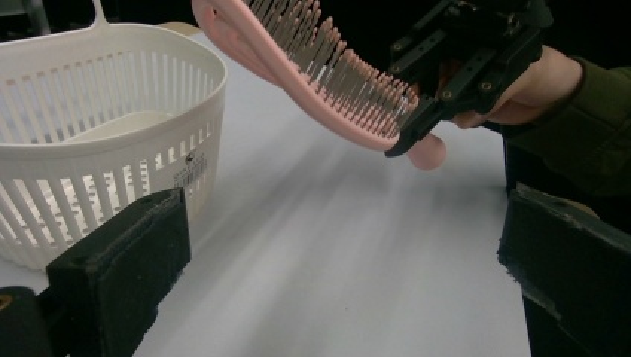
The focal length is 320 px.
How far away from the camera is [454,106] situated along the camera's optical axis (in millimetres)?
194

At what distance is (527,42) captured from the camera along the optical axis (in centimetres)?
18.9

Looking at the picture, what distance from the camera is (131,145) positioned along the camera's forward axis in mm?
148

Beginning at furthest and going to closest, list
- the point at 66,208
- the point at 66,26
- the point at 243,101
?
the point at 66,26, the point at 243,101, the point at 66,208

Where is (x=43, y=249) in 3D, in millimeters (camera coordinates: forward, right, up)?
(167, -142, -37)

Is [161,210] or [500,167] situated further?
[500,167]

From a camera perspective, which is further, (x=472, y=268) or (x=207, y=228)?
(x=472, y=268)

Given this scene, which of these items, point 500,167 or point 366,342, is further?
point 500,167

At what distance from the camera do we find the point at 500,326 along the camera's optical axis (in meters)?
0.24

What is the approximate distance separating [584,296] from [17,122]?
278mm

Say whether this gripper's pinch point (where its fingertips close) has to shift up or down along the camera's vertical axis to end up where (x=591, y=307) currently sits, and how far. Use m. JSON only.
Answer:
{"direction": "down", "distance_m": 0.018}

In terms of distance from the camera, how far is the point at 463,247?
0.954 feet

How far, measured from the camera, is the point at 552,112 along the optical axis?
0.856 ft

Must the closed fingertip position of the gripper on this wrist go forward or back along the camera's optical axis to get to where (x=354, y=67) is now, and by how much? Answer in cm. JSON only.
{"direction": "forward", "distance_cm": 1.9}

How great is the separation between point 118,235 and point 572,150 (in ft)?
1.10

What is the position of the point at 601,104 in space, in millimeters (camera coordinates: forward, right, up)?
(250, 223, 58)

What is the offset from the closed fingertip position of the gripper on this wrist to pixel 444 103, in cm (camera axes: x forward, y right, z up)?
(7.9, 6.7, 5.3)

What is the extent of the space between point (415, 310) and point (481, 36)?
190 mm

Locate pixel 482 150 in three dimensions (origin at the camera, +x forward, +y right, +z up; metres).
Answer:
(0.440, 0.229, 0.038)

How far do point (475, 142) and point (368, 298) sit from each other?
325 mm

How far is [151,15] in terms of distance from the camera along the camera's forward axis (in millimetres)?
1389

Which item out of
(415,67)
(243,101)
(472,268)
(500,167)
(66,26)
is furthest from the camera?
(66,26)

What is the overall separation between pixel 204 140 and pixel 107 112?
0.370 feet

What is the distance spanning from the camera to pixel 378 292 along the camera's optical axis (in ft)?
0.77

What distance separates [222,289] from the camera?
0.21 meters

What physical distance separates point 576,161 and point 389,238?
177mm

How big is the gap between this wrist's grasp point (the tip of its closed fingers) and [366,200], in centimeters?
20.0
